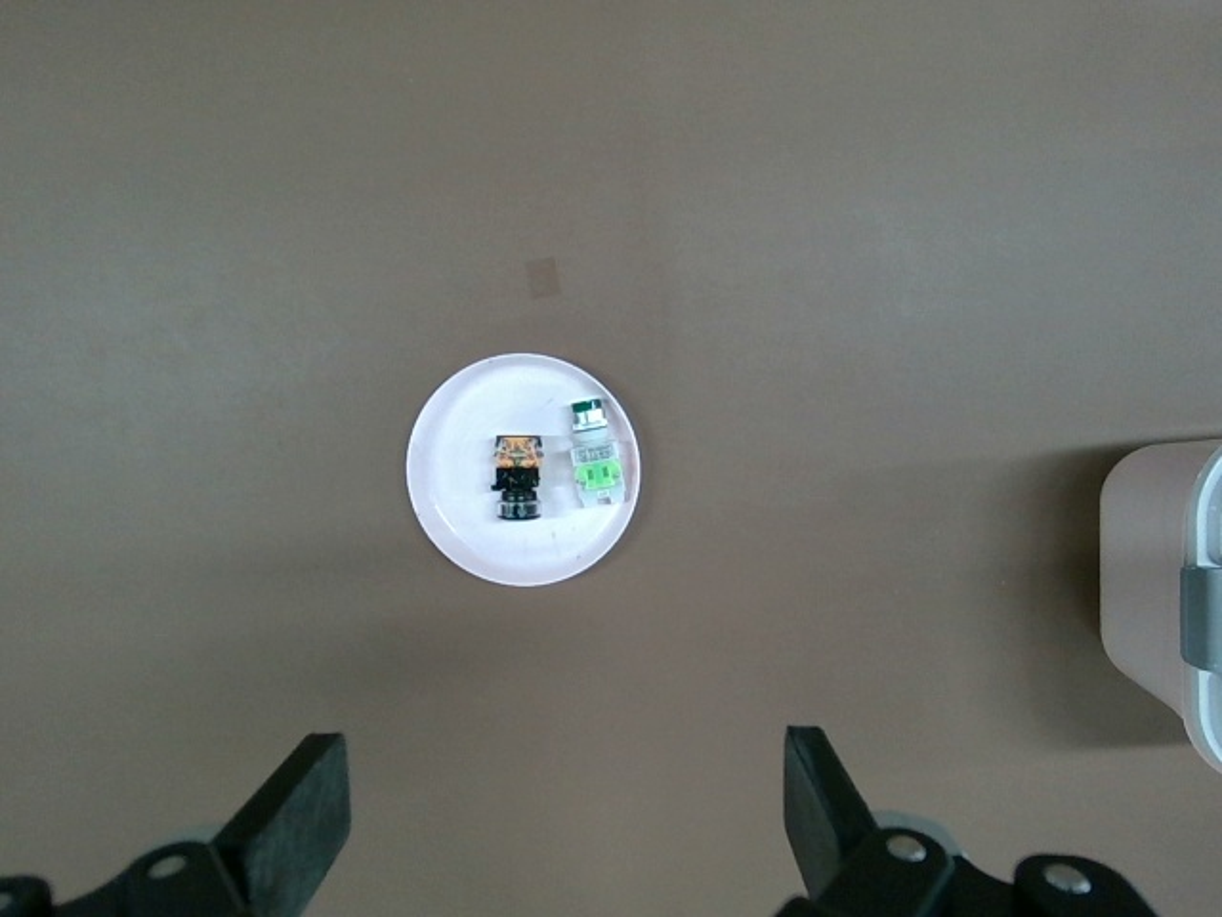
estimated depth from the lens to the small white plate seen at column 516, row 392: 59.2 cm.
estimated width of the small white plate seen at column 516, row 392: 18.4 cm.
